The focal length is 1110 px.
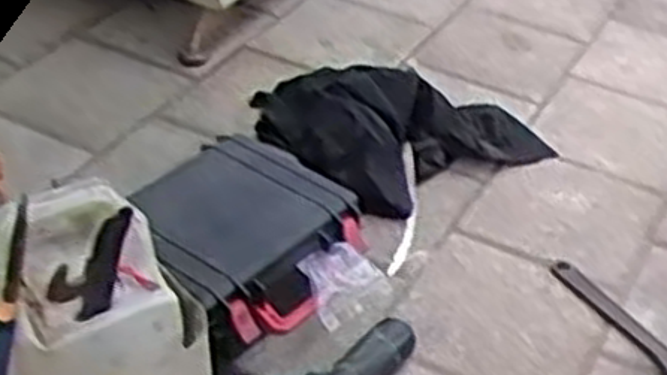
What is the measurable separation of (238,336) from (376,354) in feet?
0.499

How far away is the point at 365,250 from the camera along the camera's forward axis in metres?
1.352

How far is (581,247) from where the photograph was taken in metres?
1.490

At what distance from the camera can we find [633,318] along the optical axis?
1.377m

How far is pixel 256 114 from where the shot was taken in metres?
1.606

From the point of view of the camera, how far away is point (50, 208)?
96.9 cm

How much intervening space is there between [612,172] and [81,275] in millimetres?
916

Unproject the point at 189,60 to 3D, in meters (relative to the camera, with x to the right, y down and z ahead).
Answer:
(-0.218, -0.193, 1.694)

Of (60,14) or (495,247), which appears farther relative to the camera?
(60,14)

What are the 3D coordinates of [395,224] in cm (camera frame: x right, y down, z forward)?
(8.2, 4.9, 146.8)

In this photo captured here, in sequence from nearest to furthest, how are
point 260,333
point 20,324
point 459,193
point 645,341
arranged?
point 20,324 < point 260,333 < point 645,341 < point 459,193

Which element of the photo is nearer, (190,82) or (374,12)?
(190,82)

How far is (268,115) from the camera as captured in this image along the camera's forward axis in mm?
1545

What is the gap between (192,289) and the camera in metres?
1.161

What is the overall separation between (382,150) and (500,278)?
9.30 inches

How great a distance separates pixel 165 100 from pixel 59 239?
2.113 ft

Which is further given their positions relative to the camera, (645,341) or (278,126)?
(278,126)

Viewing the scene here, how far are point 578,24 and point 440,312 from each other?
827 millimetres

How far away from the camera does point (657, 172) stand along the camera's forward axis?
162.5 centimetres

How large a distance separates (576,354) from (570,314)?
69 mm

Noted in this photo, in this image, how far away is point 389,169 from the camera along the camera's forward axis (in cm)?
149.1

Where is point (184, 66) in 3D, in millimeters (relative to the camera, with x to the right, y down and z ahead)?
(-224, -183, 1693)

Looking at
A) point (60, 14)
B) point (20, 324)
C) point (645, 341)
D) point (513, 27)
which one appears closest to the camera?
point (20, 324)
